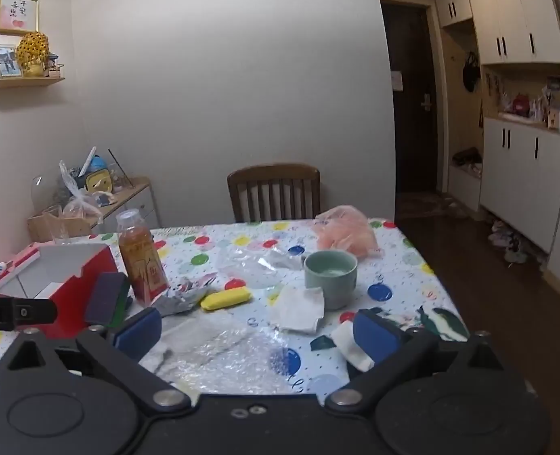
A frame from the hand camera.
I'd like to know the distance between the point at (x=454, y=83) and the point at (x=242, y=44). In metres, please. 2.377 metres
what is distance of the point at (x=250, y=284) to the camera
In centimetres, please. 57.8 centimetres
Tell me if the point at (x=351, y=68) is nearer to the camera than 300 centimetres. yes
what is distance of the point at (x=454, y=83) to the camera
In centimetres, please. 242.5 centimetres
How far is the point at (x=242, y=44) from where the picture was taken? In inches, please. 47.2 inches
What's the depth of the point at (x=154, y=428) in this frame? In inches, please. 1.8 inches
